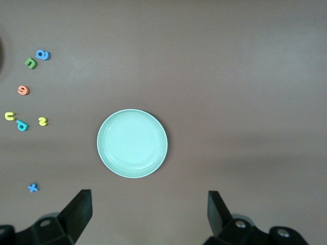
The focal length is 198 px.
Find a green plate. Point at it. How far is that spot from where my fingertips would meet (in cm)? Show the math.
Where the fingertips would meet: at (151, 195), depth ≈ 16.4 cm
Green plate: at (133, 143), depth ≈ 57.5 cm
Ahead = object depth - fingertip depth = 57.5 - 16.4 = 41.1 cm
Right of the fingertips ≈ -8.1 cm
Down from the fingertips ≈ 0.0 cm
Distance = sqrt(ahead^2 + right^2 + down^2) = sqrt(41.1^2 + (-8.1)^2 + 0.0^2) = 41.9 cm
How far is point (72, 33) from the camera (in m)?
0.534
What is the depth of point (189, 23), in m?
0.522
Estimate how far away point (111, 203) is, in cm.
61.2
